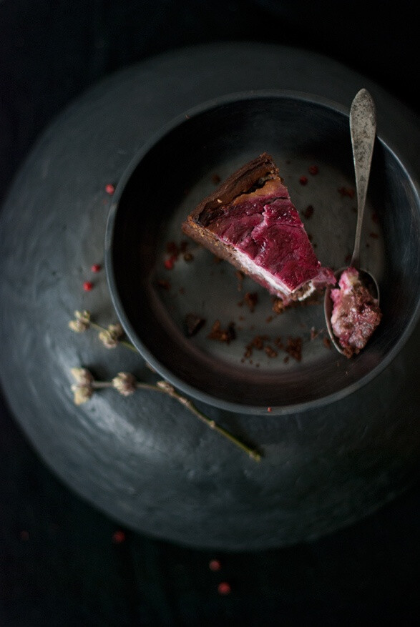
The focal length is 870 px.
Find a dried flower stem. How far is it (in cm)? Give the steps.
Location: (162, 387)
Opposite edges: (71, 371), (260, 454)
Apparent size = √((260 - 71)² + (454 - 371)²) = 206 px
Real size ≈ 11.2 cm
Depth = focal length · real size / apparent size = 870 · 11.2 / 206 = 47.3 cm
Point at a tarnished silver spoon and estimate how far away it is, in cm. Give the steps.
Location: (363, 172)
Opposite edges: (343, 352), (367, 91)
Apparent size = √((367 - 343)² + (352 - 91)²) = 262 px
Real size ≈ 13.3 cm
Depth = focal length · real size / apparent size = 870 · 13.3 / 262 = 44.2 cm
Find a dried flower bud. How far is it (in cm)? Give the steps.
Location: (81, 384)
Opposite edges: (81, 368), (81, 404)
Apparent size = 404 - 368 = 36 px
Real size ≈ 1.9 cm
Depth = focal length · real size / apparent size = 870 · 1.9 / 36 = 45.9 cm
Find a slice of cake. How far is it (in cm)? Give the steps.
Location: (260, 231)
Opposite edges: (220, 186), (311, 292)
Apparent size = √((311 - 220)² + (292 - 186)²) = 140 px
Real size ≈ 7.1 cm
Depth = focal length · real size / apparent size = 870 · 7.1 / 140 = 44.1 cm
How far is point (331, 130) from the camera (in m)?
0.454
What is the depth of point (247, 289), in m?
0.486
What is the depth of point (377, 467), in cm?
49.9
